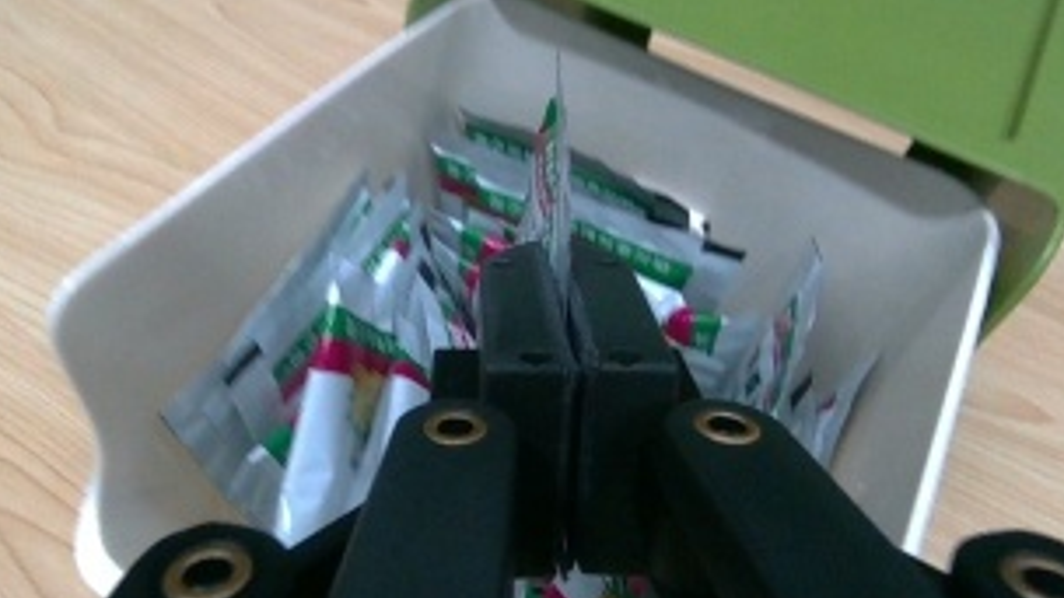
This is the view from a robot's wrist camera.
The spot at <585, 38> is 11 cm above the table.
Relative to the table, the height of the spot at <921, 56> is 13 cm.
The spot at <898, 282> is 9 cm above the table.
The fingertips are 13 cm off the table.
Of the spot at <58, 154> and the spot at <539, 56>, the spot at <58, 154> is lower.
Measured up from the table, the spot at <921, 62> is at 13 cm.
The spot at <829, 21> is 12 cm above the table.
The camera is 22 cm above the table.
